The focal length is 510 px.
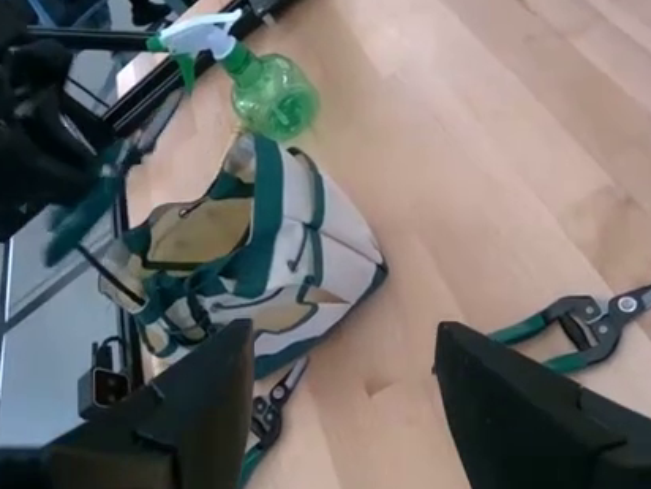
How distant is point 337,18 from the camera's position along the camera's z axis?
0.626 m

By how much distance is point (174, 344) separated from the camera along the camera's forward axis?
0.376 meters

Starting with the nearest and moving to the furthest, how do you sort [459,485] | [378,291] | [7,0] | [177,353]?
[7,0] → [459,485] → [177,353] → [378,291]

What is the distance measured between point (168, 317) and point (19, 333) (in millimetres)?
2343

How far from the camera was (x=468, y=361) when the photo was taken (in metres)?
0.090

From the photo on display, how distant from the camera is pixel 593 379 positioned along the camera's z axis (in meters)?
0.327

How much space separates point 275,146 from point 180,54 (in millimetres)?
211

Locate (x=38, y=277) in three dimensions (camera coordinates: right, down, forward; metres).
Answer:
(-1.392, 0.161, 2.412)

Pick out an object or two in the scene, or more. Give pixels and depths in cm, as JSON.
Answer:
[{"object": "table", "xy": [479, 165], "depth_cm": 43.7}]

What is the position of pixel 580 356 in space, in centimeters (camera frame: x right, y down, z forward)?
(16.2, 7.1, 32.9)

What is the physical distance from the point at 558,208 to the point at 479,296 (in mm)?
87

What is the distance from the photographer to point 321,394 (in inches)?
16.52

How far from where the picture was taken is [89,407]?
47.7 centimetres

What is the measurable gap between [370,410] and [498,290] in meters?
0.132

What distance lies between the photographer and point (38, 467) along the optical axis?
1.32 inches

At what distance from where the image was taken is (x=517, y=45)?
0.470 metres

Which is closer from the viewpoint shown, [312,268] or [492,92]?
[312,268]

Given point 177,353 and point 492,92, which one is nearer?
point 177,353
